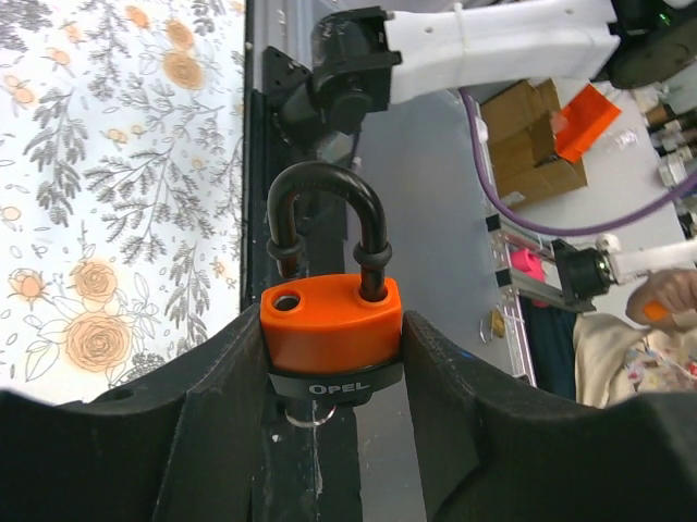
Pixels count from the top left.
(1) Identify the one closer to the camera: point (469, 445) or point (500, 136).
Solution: point (469, 445)
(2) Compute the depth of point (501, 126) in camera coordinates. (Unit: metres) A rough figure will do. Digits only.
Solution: 2.11
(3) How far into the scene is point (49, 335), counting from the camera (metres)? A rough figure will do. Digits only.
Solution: 0.26
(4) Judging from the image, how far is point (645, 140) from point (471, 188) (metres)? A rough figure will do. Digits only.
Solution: 1.69
